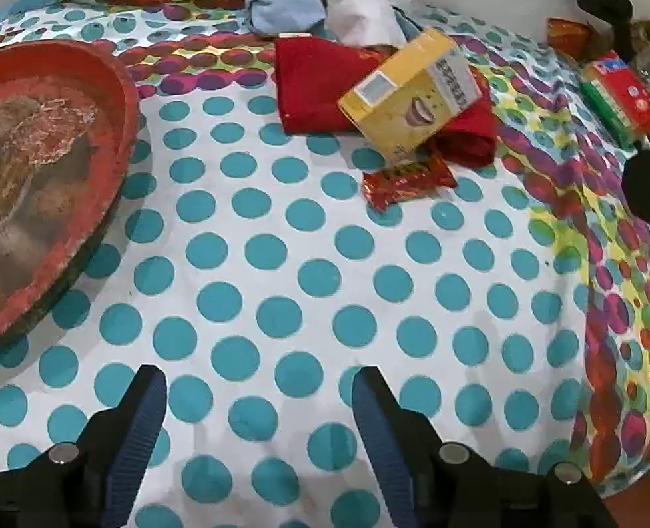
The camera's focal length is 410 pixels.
Looking at this photo, what's the depth of point 574,372?
About 8 inches.

Point 535,369 vs point 371,527: is the first one nearer the camera? Write 1 for yes and 0 for no.
0

Point 128,297 — depth?
8 inches or so.

Tell me: point 184,252 or point 338,436, which is nearer the camera?
I'd say point 338,436.

